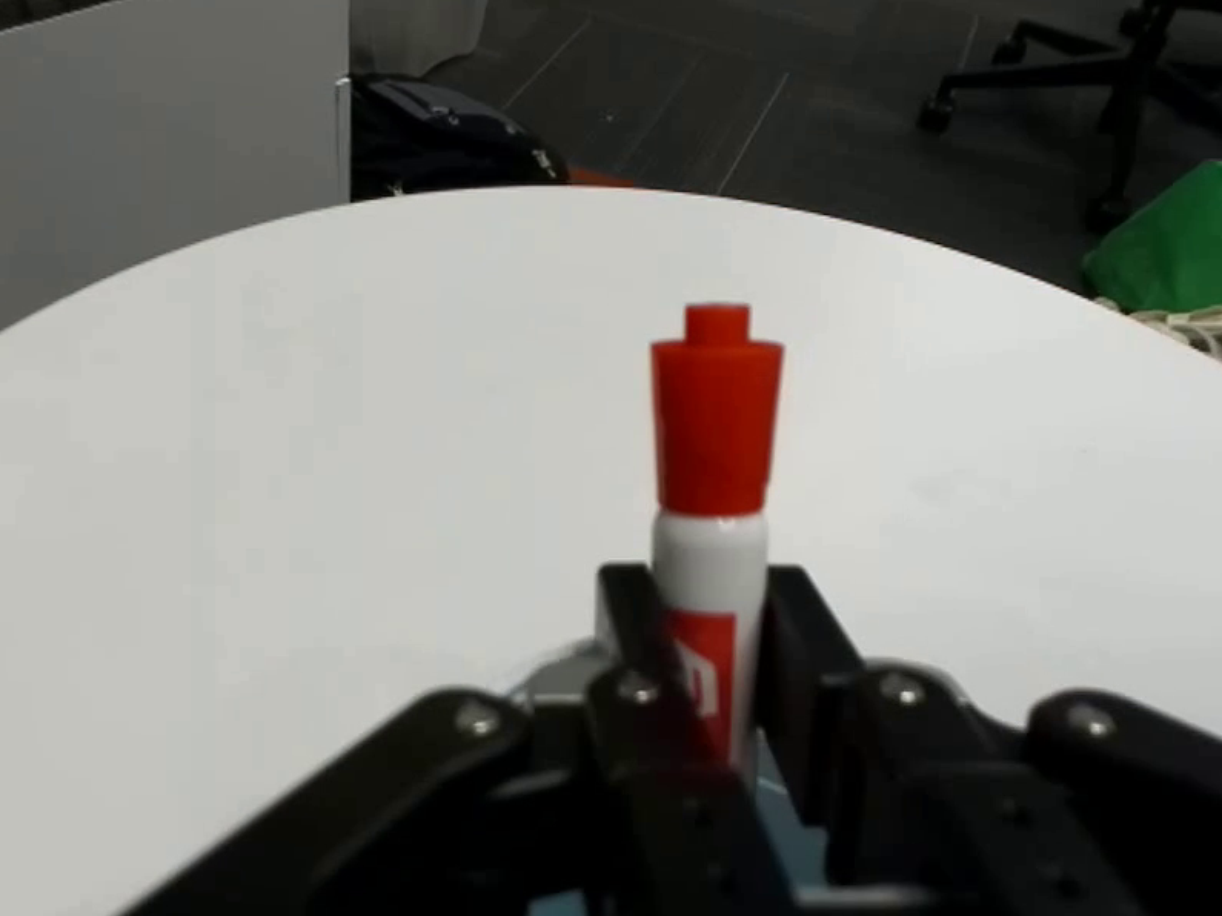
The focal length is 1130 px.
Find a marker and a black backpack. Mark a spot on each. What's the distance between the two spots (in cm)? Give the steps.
Marker: at (713, 371), depth ≈ 14.7 cm
Black backpack: at (434, 140), depth ≈ 150.1 cm
Gap across the image ≈ 49.0 cm
Depth gap = 150.1 - 14.7 = 135.4 cm
Total distance = √(gap across the image² + depth gap²) = √(49.0² + 135.4²) = 144.0 cm
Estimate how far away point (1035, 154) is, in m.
1.99
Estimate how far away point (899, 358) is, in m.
0.44
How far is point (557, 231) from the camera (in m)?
0.47
